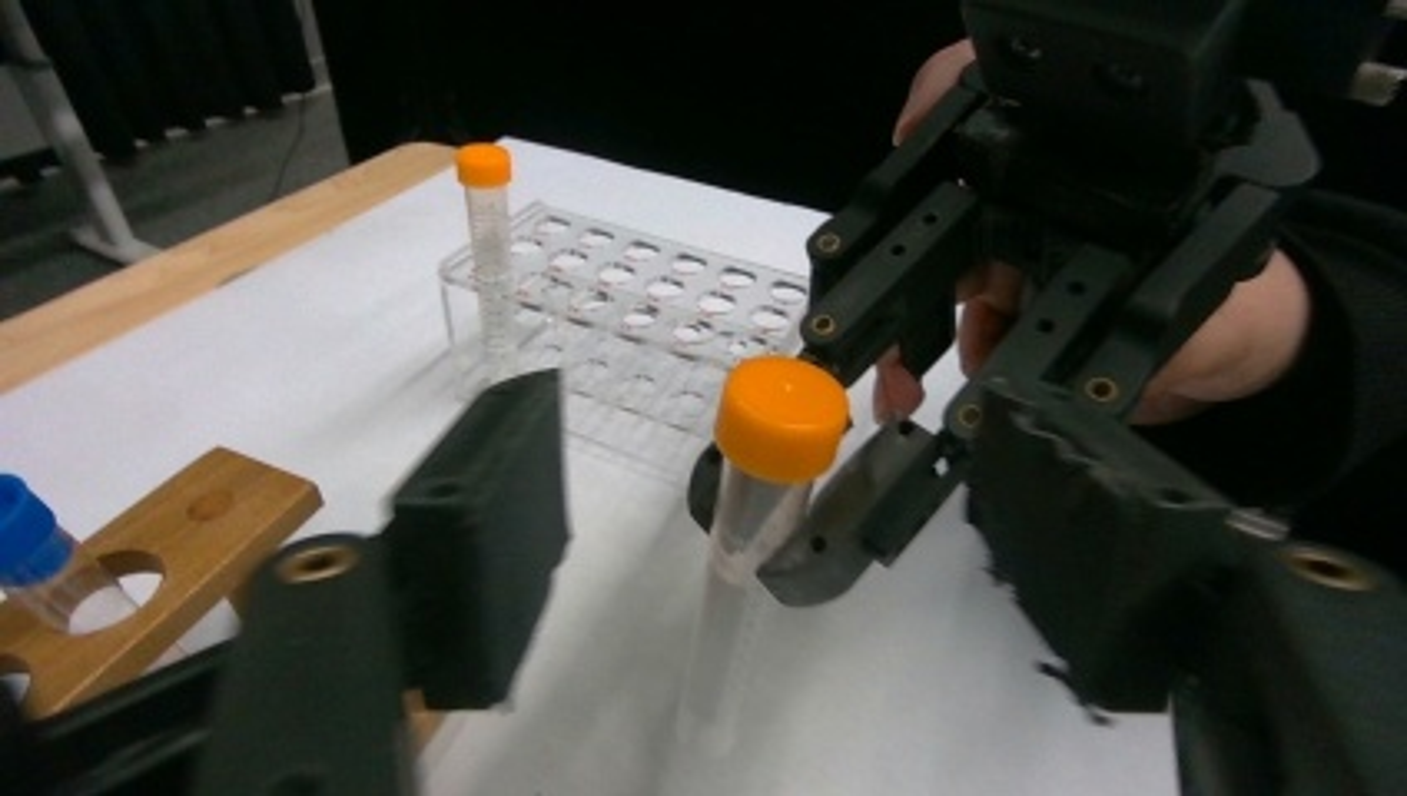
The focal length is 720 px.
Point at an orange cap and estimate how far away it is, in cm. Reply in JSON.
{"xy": [784, 409], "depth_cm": 11.3}
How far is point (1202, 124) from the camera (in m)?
0.136
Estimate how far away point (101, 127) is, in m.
1.822
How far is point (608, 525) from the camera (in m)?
0.297
